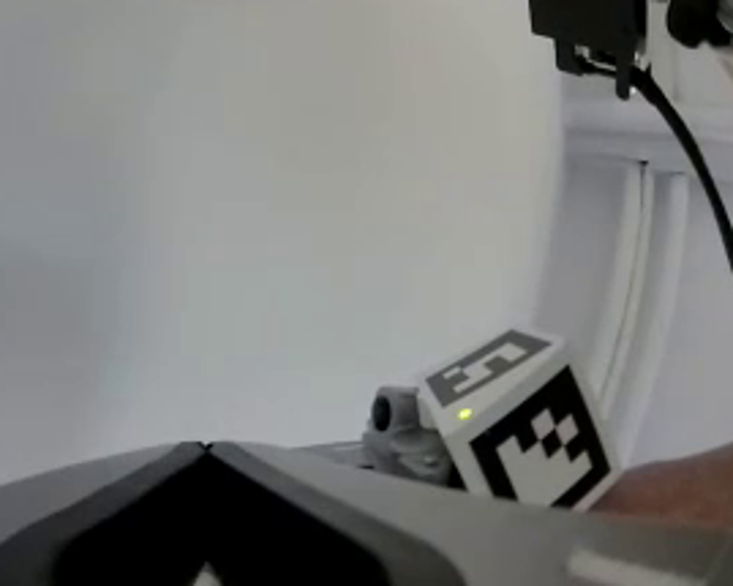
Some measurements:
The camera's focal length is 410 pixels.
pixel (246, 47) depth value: 29.1cm.
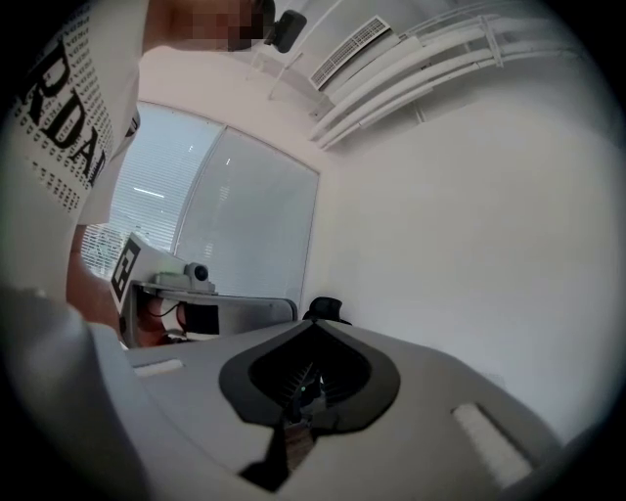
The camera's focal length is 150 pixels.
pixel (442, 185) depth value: 87.8cm.
